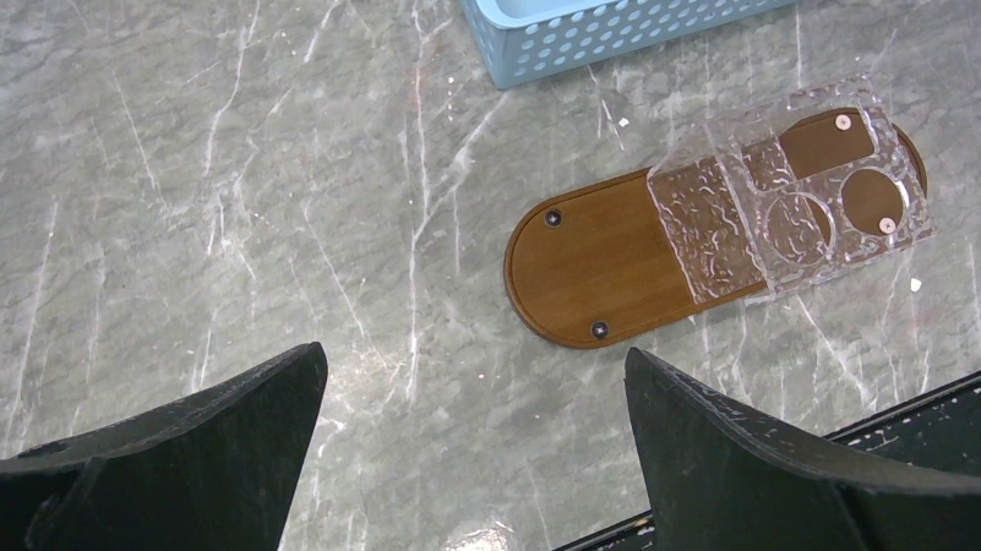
How far does the arm still need to advance before the fingertips are even with the blue basket @ column 540, row 37?
Answer:
24.1 cm
Which way to the blue basket @ column 540, row 37 from the tool tip, left or right?
Answer:
right
